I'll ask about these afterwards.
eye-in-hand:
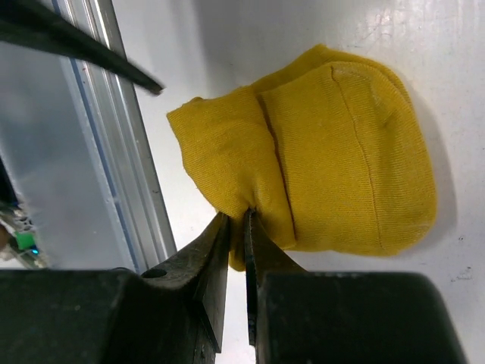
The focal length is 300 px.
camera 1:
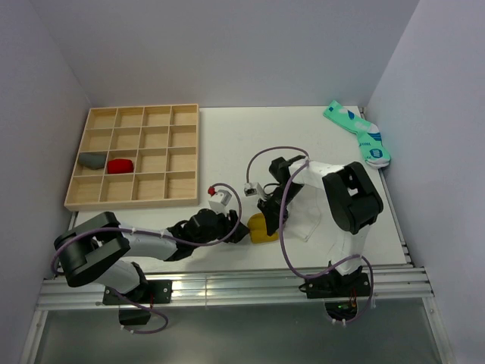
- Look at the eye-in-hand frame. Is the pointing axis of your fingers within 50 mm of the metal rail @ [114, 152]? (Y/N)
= N
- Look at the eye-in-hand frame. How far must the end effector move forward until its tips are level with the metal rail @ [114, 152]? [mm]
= 105
